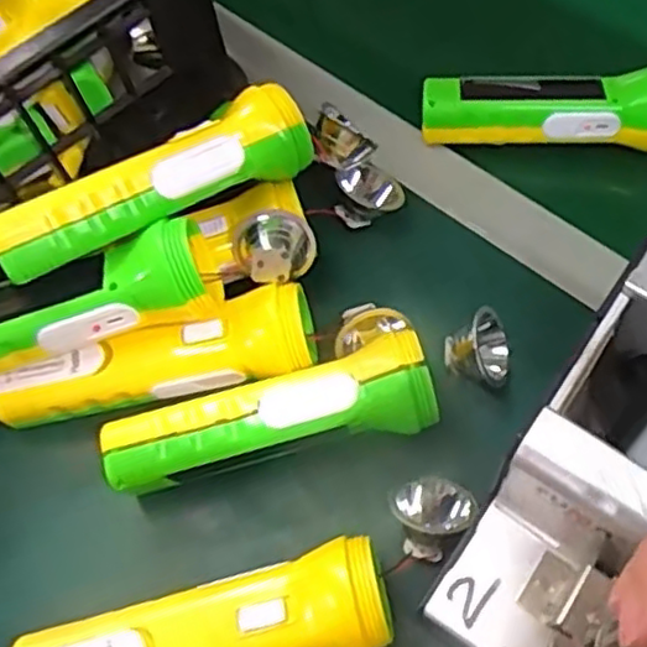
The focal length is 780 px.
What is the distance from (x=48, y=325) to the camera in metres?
0.402

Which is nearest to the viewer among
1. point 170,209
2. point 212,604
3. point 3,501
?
point 212,604

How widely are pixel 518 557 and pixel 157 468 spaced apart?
18.0cm

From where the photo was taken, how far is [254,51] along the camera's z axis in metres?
0.557

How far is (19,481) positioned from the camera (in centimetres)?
45.3

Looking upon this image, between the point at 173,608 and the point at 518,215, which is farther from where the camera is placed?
the point at 518,215

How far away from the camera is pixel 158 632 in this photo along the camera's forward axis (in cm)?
36.9

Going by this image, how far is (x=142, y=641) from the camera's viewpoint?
36.7 centimetres

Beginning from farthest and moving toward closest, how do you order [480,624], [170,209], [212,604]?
[170,209] > [212,604] > [480,624]

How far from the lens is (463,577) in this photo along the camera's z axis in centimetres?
31.9

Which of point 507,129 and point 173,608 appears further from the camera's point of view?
point 507,129

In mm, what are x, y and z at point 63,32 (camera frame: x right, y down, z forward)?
(-123, -141, 394)

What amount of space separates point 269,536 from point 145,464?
0.073 m

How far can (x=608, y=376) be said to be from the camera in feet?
1.134

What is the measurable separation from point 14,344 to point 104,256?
0.193ft

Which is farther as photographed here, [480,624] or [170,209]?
[170,209]

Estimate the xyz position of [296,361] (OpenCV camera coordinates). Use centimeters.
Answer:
(-1.2, 2.0, 41.9)

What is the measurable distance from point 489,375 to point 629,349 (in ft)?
0.332

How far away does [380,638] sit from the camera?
0.360 meters

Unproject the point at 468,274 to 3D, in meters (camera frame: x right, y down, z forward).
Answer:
(0.088, -0.030, 0.458)

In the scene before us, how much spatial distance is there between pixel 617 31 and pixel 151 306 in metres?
0.493

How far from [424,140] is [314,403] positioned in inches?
7.97

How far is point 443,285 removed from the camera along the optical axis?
455 mm
